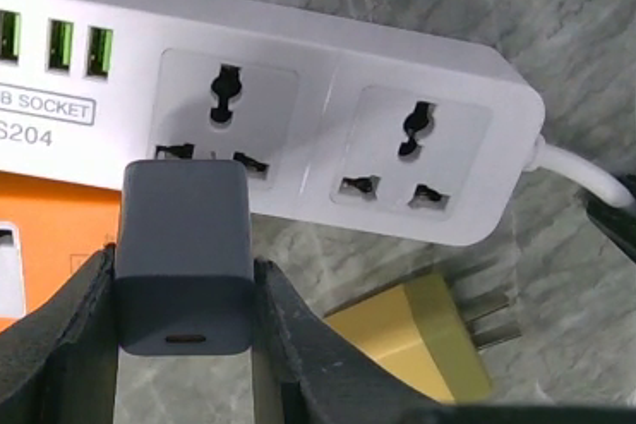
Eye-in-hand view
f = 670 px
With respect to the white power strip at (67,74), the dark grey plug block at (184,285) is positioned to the right in the frame.
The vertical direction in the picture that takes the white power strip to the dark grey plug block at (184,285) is down.
